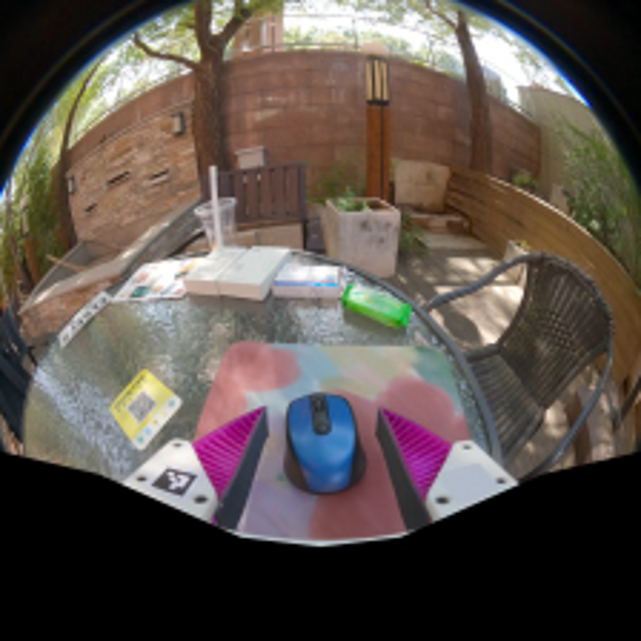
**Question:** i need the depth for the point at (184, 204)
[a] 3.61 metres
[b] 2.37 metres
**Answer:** b

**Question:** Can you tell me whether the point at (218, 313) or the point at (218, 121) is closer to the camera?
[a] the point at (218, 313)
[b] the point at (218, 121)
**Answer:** a

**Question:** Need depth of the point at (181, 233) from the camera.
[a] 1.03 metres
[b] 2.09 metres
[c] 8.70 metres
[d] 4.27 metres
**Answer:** b

